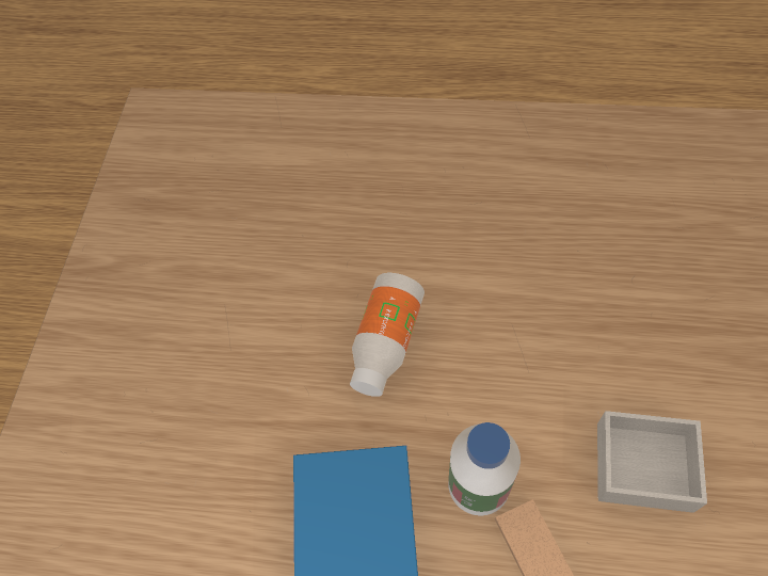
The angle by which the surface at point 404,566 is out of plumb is 90°.
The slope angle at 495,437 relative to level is 0°.
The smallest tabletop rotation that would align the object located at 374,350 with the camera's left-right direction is 73°.
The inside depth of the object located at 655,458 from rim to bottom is 29 millimetres.
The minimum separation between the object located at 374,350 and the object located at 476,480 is 84 millimetres.
